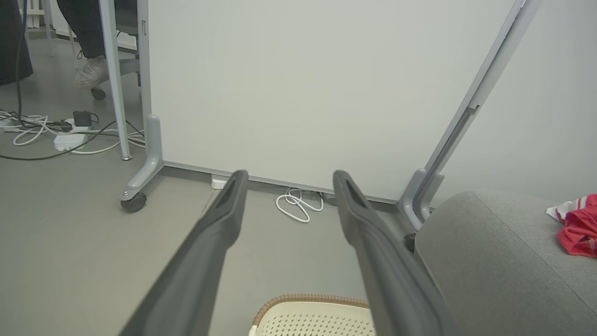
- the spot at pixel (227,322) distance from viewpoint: 479 mm
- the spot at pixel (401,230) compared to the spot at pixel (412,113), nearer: The spot at pixel (412,113)
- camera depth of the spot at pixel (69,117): 1050 mm
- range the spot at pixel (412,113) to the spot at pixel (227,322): 768 mm
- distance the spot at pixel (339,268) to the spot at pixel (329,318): 241 mm
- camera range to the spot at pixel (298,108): 715 mm
